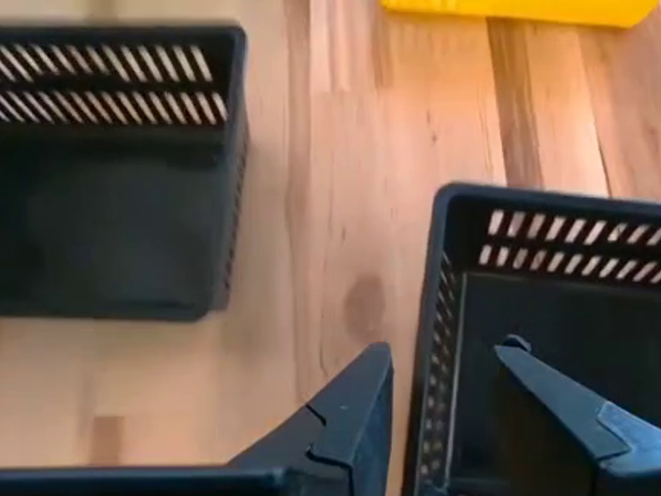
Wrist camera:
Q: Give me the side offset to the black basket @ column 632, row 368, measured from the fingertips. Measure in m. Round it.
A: Right: 0.08 meters.
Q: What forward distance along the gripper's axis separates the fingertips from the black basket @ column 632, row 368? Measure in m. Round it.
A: 0.08 meters.
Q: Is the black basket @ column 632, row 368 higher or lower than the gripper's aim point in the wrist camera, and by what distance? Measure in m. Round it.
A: Down: 0.05 meters.
